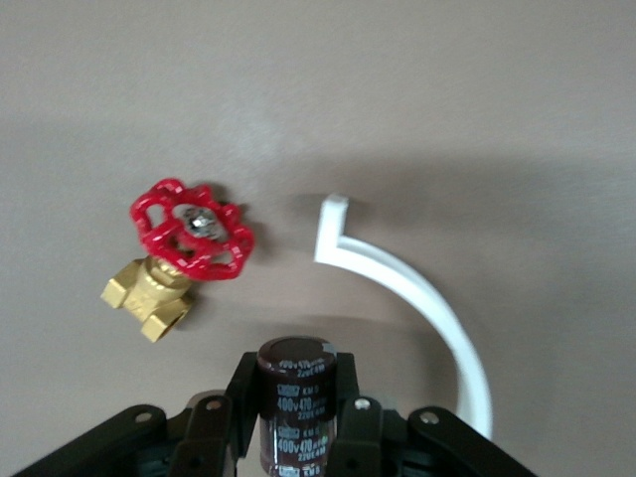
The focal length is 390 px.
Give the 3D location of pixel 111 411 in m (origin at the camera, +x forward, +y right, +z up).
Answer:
(0.215, -0.118, -0.095)

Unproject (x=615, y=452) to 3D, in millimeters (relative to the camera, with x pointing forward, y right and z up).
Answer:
(181, 139, -99)

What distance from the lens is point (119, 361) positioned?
0.684ft

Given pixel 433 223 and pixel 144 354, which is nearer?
pixel 433 223

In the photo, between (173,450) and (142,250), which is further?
(142,250)

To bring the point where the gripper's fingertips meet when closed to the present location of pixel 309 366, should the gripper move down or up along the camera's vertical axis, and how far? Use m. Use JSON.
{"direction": "up", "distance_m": 0.020}

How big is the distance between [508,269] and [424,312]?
44 mm

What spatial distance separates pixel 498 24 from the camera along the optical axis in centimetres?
15.6

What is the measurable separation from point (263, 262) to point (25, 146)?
0.14 meters

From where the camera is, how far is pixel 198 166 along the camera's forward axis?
18.3cm

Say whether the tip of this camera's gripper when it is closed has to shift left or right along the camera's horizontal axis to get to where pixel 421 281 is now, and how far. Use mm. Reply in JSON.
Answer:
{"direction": "right", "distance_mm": 56}

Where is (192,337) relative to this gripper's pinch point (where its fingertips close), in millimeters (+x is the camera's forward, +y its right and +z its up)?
(36, -57, 13)

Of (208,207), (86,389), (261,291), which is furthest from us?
(86,389)

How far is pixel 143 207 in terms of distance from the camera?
14.5 centimetres

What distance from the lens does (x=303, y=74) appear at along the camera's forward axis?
0.17m

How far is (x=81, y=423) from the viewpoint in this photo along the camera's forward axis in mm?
220

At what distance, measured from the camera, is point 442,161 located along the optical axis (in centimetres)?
16.8

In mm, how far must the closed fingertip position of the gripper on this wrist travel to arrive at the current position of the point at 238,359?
48

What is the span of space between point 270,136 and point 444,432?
0.14 meters

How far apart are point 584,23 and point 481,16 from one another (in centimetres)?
4.0

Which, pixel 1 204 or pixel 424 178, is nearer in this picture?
pixel 424 178

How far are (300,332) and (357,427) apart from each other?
0.09 m

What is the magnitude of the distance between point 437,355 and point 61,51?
0.757 ft

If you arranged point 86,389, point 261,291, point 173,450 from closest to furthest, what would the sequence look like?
point 173,450, point 261,291, point 86,389

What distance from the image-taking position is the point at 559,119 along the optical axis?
159mm

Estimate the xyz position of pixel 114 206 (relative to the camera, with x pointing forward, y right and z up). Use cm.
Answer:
(19.2, -10.4, 1.8)

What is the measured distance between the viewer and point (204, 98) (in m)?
0.18
